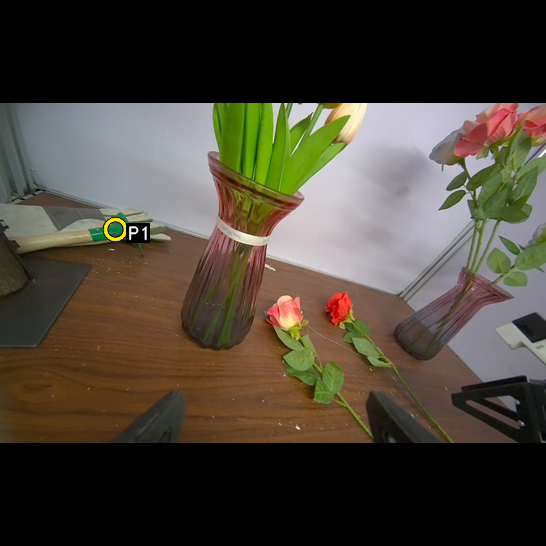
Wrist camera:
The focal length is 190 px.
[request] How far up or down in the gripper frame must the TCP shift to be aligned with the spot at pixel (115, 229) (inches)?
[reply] Up by 1.0 inches.
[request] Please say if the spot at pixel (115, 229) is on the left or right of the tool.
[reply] Left.
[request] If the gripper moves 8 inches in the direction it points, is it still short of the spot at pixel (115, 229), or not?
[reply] Yes.
